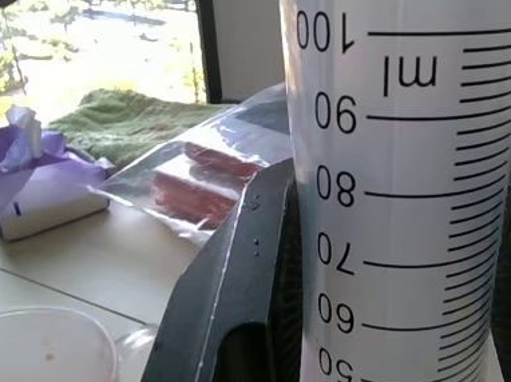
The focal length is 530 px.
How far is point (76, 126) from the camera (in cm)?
68.9
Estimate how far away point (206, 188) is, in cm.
43.5
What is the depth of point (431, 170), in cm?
6.5
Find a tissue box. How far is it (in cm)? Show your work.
Location: (31, 183)
Opposite edges: (17, 109), (58, 225)
Size in the image = sqrt((58 - 17)**2 + (225 - 109)**2) = 123 px
Physical size ~ 11.6 cm
Distance = focal length * physical size / size in the image = 530 * 11.6 / 123 = 50.0 cm
